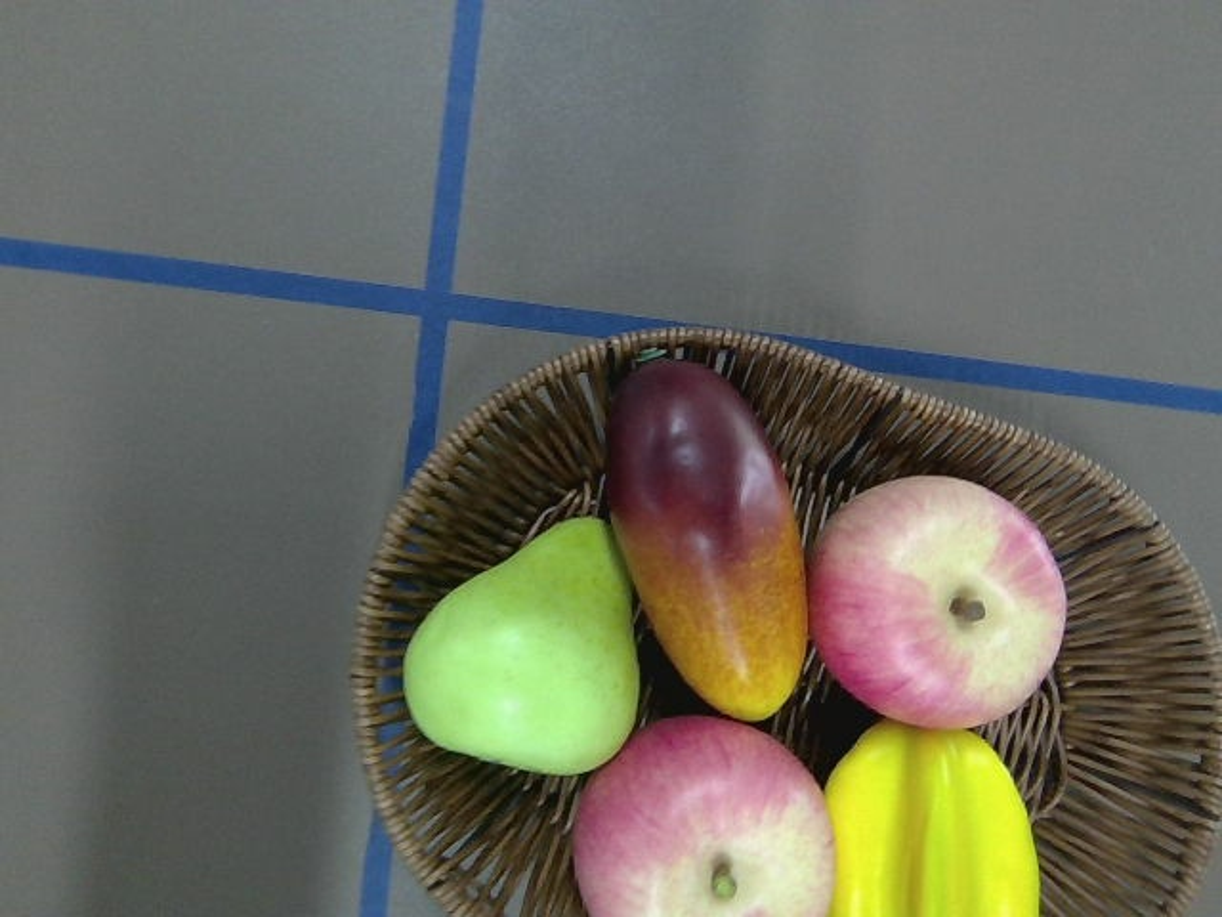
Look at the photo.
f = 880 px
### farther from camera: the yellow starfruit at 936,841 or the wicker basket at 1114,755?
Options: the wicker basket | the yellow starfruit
the wicker basket

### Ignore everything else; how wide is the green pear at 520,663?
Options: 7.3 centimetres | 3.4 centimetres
7.3 centimetres

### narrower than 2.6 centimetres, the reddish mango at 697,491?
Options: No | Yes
No

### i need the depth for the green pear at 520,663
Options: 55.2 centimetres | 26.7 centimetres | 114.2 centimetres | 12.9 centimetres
26.7 centimetres

